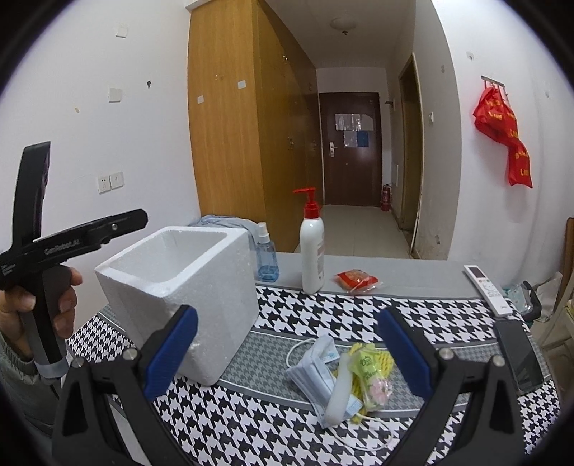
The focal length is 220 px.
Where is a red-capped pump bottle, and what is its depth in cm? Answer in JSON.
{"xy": [311, 233], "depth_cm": 38.1}
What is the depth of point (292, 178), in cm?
210.2
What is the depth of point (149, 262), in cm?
31.7
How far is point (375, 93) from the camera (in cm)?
285.4
